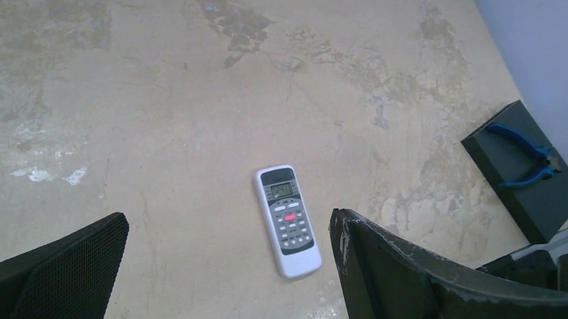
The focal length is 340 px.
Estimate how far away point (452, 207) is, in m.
0.519
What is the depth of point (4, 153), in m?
0.355
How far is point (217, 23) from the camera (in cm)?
48.6
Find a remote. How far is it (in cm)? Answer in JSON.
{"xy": [282, 203], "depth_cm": 41.6}
